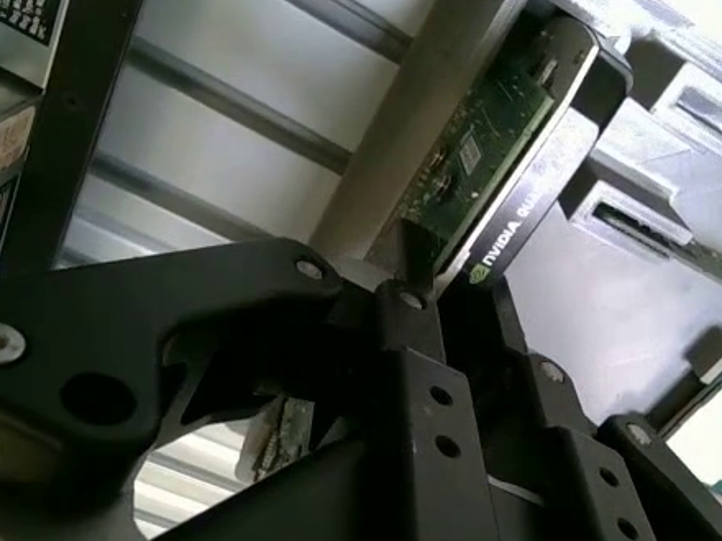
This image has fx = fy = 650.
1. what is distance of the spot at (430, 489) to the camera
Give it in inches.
Roughly 2.8 inches
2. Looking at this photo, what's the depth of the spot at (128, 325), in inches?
Roughly 3.1 inches
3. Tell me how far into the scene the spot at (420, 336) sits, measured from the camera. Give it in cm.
Roughly 11.0 centimeters
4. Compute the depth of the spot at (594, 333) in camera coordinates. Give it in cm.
Roughly 22.5 centimeters
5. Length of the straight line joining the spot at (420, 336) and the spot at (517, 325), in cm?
Roughly 3.3 centimeters
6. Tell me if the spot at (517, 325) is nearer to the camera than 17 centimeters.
Yes
